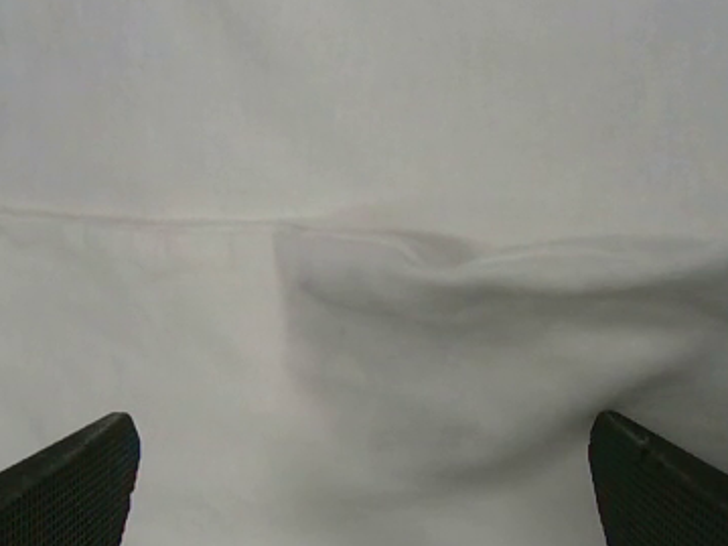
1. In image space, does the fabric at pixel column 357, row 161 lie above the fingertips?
Yes.
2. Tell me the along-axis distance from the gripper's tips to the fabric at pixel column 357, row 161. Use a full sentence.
The along-axis distance from the fingertips to the fabric at pixel column 357, row 161 works out to 62 millimeters.
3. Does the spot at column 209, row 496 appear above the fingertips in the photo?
No.
